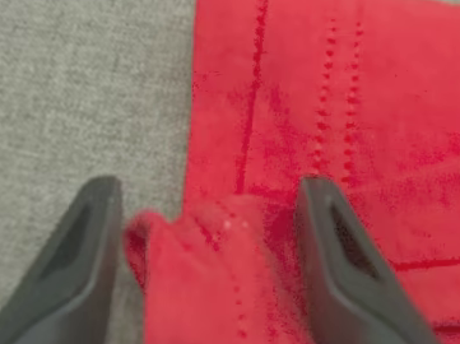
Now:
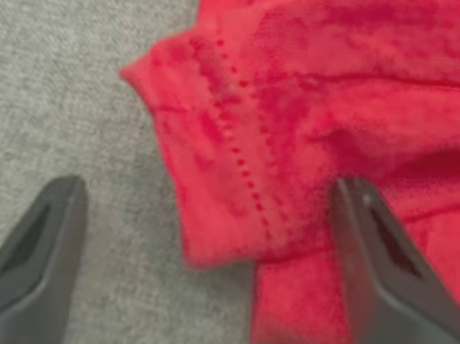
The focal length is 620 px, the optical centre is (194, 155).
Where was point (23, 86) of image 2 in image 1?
out of view
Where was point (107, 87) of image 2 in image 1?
hidden
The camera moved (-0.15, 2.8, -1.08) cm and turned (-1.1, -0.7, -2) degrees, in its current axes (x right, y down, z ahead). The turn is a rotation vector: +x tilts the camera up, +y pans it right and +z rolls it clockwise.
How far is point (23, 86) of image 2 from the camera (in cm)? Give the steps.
In image 1: out of view, so can't triangulate
Estimated depth ≈ 11.6 cm
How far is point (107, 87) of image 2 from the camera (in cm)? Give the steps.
In image 1: hidden, so can't triangulate
Estimated depth ≈ 11.8 cm
